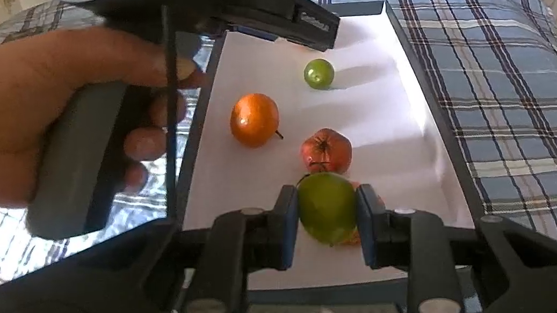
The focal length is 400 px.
Using a depth slice that isolates whichever of the green fruit at (327, 197) and the orange at (256, 112) is nearer, would the slice exclude the orange at (256, 112)? Yes
If the camera's far clipping plane were pulled steadily inward, which of the orange at (256, 112) or the green fruit at (327, 197) would get clipped first? The orange
